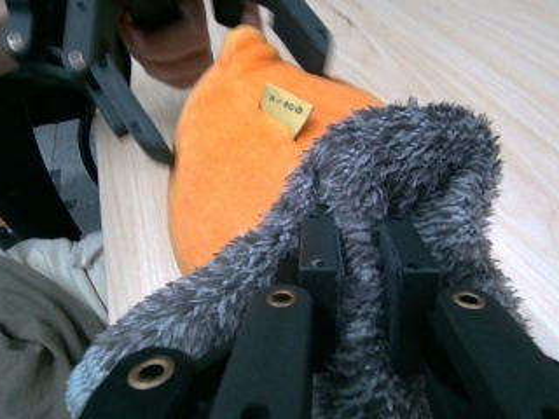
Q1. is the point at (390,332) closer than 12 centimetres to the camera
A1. Yes.

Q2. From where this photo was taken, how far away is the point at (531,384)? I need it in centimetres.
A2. 4.4 centimetres.

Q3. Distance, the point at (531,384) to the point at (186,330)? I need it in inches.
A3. 2.5 inches.

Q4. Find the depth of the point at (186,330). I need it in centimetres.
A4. 8.2 centimetres.

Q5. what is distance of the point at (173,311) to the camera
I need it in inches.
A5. 3.3 inches.

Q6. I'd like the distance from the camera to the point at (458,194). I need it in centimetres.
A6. 8.5 centimetres.

